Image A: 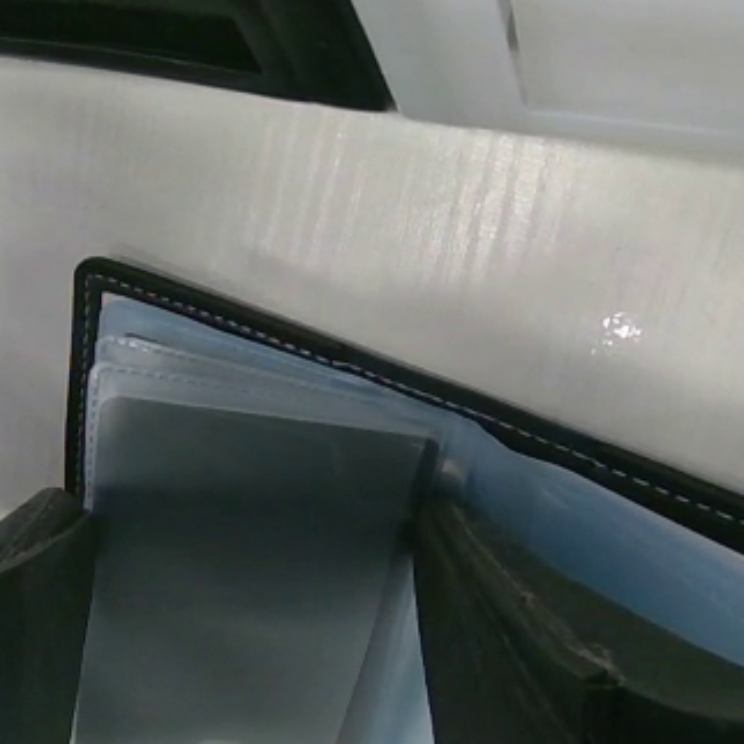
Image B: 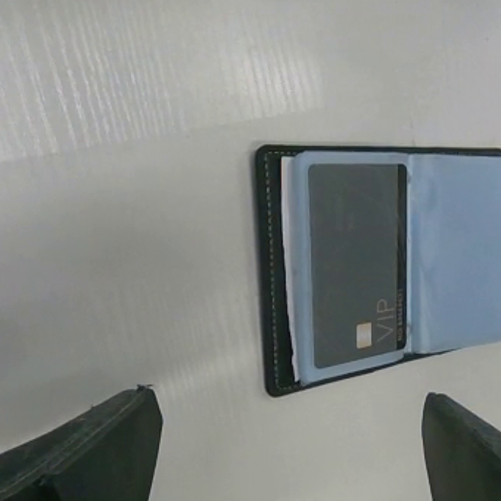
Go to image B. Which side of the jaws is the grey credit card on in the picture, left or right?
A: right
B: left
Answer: A: right
